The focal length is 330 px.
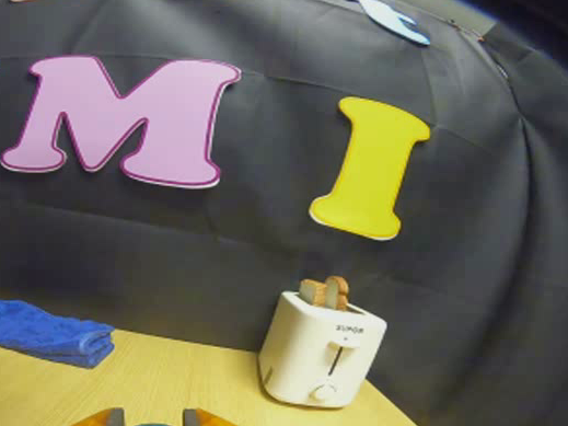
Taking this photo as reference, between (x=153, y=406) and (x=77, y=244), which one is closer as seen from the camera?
(x=153, y=406)

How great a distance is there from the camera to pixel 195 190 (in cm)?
50.9

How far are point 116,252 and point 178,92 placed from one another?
1.081 ft

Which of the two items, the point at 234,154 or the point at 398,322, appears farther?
the point at 398,322

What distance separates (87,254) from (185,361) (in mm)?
257

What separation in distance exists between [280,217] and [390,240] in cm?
21.7

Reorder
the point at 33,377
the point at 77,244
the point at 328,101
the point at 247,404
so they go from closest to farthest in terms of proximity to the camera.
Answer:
the point at 33,377 → the point at 247,404 → the point at 77,244 → the point at 328,101

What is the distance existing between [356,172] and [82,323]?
0.55 meters

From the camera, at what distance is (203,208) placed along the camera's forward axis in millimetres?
512

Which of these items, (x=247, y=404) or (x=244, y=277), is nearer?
(x=247, y=404)

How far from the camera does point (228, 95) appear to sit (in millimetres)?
523

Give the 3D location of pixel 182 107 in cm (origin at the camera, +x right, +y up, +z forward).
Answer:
(-14.3, 20.4, 50.3)

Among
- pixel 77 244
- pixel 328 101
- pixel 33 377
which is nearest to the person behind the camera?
pixel 33 377

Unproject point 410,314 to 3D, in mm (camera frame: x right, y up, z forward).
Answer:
(277, -197, 606)

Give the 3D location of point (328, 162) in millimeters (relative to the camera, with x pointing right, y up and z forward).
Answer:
(84, 102, 561)

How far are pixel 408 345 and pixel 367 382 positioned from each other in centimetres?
14.8

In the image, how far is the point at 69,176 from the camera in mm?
458

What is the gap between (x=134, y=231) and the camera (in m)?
0.49

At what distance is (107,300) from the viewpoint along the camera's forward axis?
0.48m

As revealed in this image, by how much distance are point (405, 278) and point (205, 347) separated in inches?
16.22

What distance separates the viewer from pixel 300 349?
372 millimetres

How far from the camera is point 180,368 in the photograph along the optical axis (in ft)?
1.29

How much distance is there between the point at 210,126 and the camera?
0.51m
